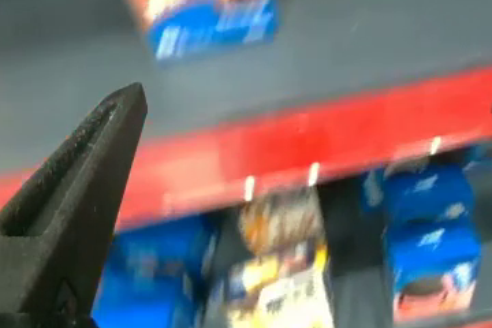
**What's the grasp width for the blue box located at <431, 249> (mm)? A rough figure will do. Tell me briefly.**
Somewhere near 93 mm.

